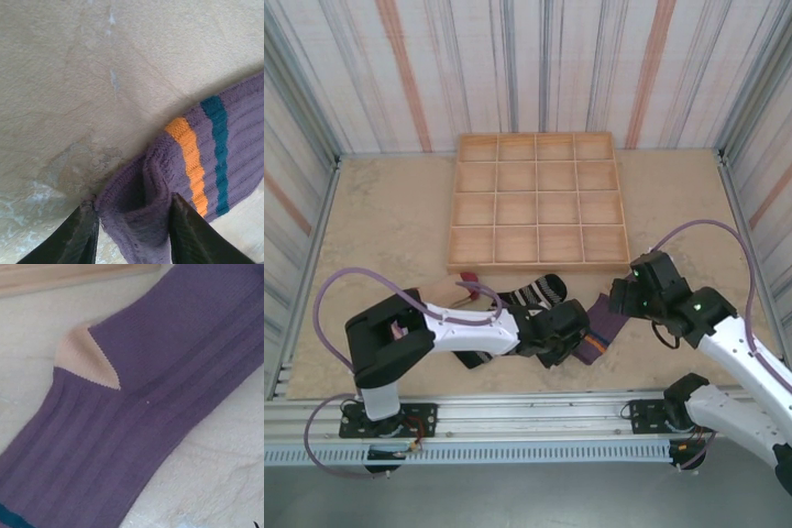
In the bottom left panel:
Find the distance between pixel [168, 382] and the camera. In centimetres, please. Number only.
21.6
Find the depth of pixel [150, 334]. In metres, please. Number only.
0.218
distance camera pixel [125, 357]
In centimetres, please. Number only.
21.7
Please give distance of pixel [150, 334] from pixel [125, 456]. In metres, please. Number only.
0.076
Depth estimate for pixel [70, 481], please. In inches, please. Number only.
8.9
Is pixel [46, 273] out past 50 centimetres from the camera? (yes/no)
No.
